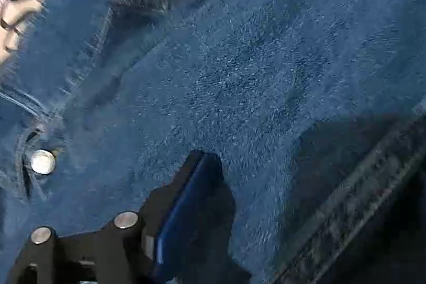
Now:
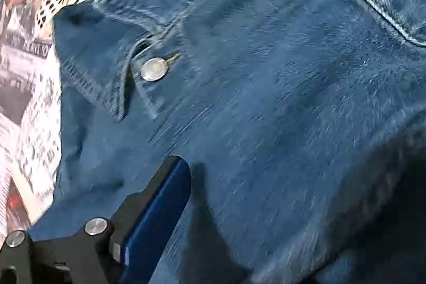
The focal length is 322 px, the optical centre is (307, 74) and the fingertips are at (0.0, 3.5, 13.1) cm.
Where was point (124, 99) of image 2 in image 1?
[24, 188]
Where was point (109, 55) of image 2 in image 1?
[6, 142]
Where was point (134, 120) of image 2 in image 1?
[36, 206]
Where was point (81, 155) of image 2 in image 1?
[4, 226]
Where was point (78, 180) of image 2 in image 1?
[5, 247]
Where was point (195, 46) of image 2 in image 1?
[74, 141]
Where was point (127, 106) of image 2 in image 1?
[29, 194]
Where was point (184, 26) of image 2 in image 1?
[63, 118]
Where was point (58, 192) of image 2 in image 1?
out of view
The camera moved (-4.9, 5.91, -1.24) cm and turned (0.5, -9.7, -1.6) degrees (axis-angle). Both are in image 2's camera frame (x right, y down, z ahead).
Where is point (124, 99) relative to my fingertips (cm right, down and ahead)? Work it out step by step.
Same point in image 1: (24, 188)
Lens distortion: too large to triangulate
Estimated depth ≈ 19.6 cm
Right of the camera ≈ -12.7 cm
Down from the camera ≈ 1.7 cm
From the fingertips = (right, down, depth) - fingertips = (-12.7, 1.7, 19.6) - (0.0, 3.5, 13.1) = (-12.7, -1.8, 6.5) cm
Would closing now pinch that exact spot? no
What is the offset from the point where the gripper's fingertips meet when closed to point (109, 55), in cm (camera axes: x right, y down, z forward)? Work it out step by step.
Same point in image 1: (6, 142)
Lens distortion: too large to triangulate
Estimated depth ≈ 19.9 cm
Right of the camera ≈ -14.2 cm
Down from the camera ≈ -1.4 cm
From the fingertips = (right, down, depth) - fingertips = (-14.2, -1.4, 19.9) - (0.0, 3.5, 13.1) = (-14.2, -4.9, 6.8) cm
Would closing now pinch that exact spot? no
